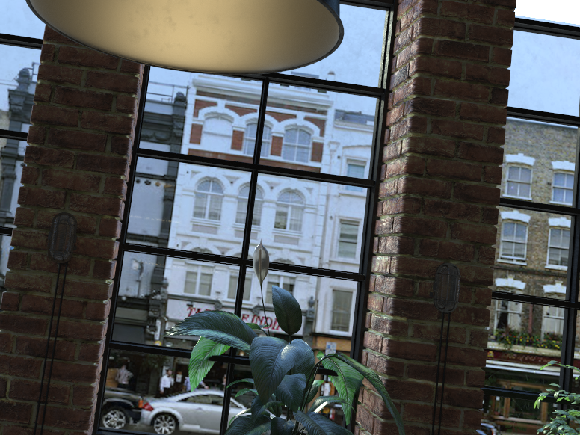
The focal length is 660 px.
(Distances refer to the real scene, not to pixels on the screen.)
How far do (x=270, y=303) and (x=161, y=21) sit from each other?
129cm

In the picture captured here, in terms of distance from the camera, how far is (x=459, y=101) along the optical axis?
226cm

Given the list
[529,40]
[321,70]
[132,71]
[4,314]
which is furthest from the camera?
[529,40]

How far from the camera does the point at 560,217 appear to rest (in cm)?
262

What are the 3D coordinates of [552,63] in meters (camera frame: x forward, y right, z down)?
(2.65, 0.98, -0.59)

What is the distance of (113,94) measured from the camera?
2.03 m

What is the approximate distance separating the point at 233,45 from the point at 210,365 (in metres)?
1.31

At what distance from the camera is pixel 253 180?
2360 millimetres

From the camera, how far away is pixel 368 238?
7.97 feet

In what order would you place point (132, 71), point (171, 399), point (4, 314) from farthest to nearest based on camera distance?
point (171, 399)
point (132, 71)
point (4, 314)

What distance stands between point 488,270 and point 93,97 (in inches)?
54.2

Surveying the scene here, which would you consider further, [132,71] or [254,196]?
[254,196]

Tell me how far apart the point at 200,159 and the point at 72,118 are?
50 cm

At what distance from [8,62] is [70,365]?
110cm

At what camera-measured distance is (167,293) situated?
2300 mm

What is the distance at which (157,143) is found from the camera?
232 cm

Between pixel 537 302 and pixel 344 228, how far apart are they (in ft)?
2.43

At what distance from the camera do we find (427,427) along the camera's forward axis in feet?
7.11

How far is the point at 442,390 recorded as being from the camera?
85.3 inches

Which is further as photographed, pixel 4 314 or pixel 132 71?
pixel 132 71

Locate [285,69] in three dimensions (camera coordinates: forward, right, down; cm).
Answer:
(128, -1, -29)

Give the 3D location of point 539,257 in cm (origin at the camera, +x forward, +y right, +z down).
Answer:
(259, 90, 14)
